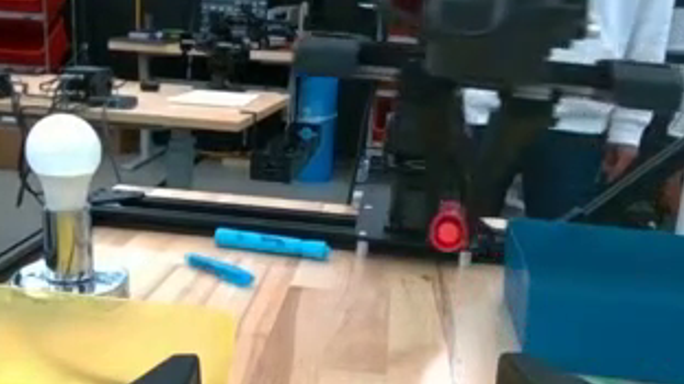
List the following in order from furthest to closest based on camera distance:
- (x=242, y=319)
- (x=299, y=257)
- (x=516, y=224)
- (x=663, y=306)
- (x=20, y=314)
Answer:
(x=299, y=257)
(x=516, y=224)
(x=242, y=319)
(x=663, y=306)
(x=20, y=314)

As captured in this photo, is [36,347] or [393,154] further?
[393,154]

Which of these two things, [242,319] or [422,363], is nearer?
[422,363]

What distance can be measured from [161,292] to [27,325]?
180 millimetres

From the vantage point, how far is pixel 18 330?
17.27 inches

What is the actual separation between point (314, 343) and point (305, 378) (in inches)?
2.24

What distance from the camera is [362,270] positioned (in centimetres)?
70.8

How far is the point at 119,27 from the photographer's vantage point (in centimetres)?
487.0

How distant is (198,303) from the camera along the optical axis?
598 millimetres

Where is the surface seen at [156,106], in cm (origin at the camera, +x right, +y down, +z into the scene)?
(-54.8, -24.8, 209.2)

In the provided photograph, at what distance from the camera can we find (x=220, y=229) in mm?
782

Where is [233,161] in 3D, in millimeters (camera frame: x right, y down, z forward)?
(-390, -105, 2533)

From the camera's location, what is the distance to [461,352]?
0.555 metres

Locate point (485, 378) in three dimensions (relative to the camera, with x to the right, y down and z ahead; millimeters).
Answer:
(104, 136, 514)

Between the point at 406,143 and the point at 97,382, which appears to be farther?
the point at 406,143

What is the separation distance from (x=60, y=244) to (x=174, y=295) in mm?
105

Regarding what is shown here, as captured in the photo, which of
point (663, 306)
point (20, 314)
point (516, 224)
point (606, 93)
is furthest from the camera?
point (516, 224)

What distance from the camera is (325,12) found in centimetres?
471.8

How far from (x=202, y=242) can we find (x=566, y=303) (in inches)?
15.49

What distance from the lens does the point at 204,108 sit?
6.936 ft

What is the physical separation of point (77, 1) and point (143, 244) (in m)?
4.596

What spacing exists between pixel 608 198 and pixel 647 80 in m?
0.414

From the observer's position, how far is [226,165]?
8.300 ft
